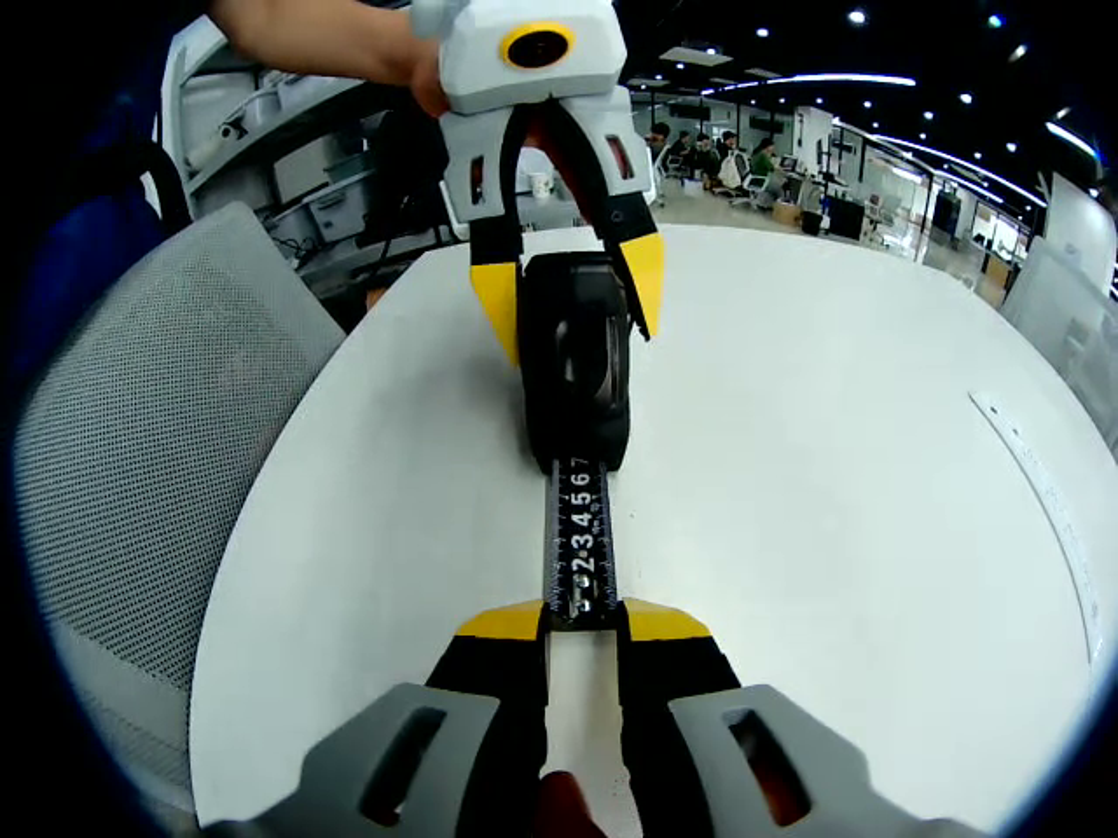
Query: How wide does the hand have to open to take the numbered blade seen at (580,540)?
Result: Around 2.3 centimeters
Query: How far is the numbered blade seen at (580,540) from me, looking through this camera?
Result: Around 13.1 centimeters
